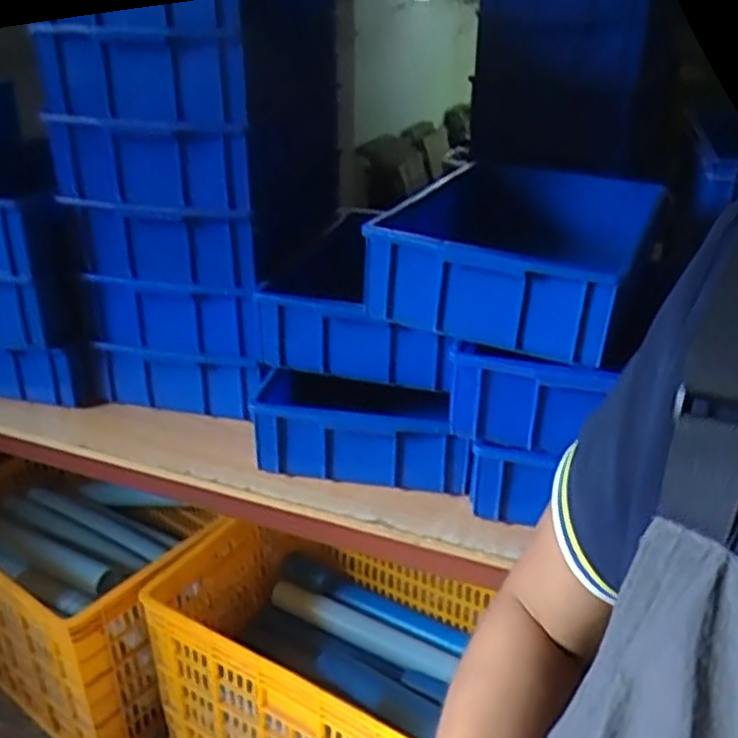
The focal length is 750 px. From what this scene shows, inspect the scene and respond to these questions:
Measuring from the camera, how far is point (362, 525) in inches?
33.60

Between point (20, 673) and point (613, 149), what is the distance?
4.545 feet

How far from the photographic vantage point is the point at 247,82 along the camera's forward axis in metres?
0.85

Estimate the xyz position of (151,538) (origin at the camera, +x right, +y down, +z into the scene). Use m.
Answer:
(-0.496, 0.386, 1.702)

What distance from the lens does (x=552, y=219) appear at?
98.9 centimetres

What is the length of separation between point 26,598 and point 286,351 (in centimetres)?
68.3

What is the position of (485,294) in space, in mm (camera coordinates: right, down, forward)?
(117, -75, 747)

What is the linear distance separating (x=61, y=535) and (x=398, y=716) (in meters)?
0.84

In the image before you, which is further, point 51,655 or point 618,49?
point 51,655

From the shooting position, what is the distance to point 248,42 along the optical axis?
0.84m

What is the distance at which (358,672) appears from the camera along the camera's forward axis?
1343mm

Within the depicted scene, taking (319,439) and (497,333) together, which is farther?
(319,439)

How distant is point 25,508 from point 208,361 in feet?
3.02

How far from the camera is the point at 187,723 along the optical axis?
4.346ft

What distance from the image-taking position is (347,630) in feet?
4.75

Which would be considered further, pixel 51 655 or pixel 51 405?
pixel 51 655

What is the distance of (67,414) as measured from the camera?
3.405 feet

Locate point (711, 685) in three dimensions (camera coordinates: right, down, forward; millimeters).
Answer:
(103, 96, 225)

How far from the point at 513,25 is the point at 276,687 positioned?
1.06m

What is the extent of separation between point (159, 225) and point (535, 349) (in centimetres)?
48.6

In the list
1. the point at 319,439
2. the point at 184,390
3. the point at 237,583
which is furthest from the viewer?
the point at 237,583

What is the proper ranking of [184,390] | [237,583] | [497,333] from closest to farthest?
[497,333]
[184,390]
[237,583]

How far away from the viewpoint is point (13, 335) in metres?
0.98
